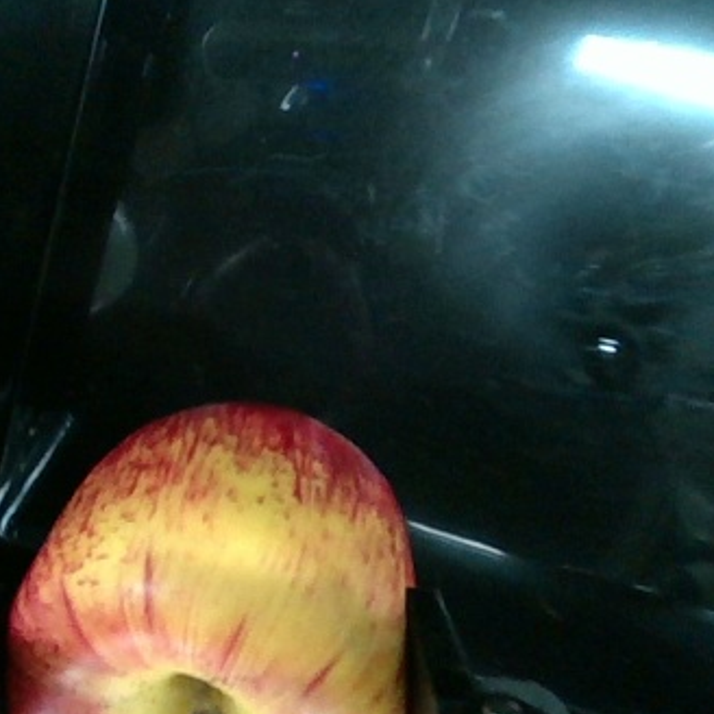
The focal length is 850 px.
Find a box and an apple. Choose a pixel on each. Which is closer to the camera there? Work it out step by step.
Box: pixel (586, 236), depth: about 21.1 cm
Apple: pixel (210, 623), depth: about 12.4 cm
Depths: 12.4 < 21.1
Closer to the camera: apple
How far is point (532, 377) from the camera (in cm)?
22.4
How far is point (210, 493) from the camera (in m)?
0.135
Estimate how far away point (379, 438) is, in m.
0.233
